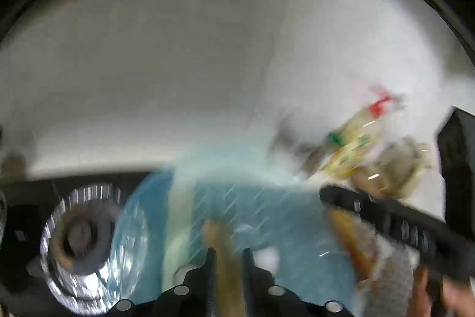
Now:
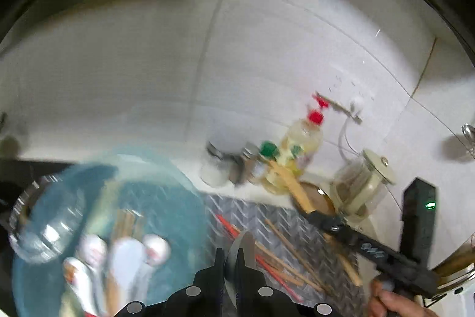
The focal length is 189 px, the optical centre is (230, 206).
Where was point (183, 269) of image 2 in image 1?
[295, 276]
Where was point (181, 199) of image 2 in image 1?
[268, 199]
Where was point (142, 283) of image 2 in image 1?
hidden
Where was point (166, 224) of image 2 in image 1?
[263, 231]
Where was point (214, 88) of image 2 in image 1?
[287, 75]
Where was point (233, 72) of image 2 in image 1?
[307, 59]
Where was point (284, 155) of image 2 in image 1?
[355, 146]
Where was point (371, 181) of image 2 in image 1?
[421, 168]
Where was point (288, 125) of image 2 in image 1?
[350, 113]
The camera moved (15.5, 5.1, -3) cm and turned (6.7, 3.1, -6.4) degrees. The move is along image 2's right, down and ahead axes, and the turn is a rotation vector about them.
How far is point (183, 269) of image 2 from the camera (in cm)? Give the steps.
Same point in image 1: (295, 276)
Lens distortion: too large to triangulate
Depth ≈ 30.0 cm
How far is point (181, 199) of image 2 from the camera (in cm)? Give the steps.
Same point in image 1: (268, 199)
Lens distortion: small
Without the rotation = (268, 199) rotated by (-6.7, -3.1, 6.4) degrees = (257, 225)
Shift in x = 257 − 181 = 76 px
Pixels from centre = 257 − 230 = 27 px
Depth = (focal length × move right − pixels from centre × move ahead) ÷ shift = (189 × 15.5 − 27 × (-3)) ÷ 76 = (2929.5 − (-81)) ÷ 76 = 3010.5 ÷ 76 = 39.6 cm
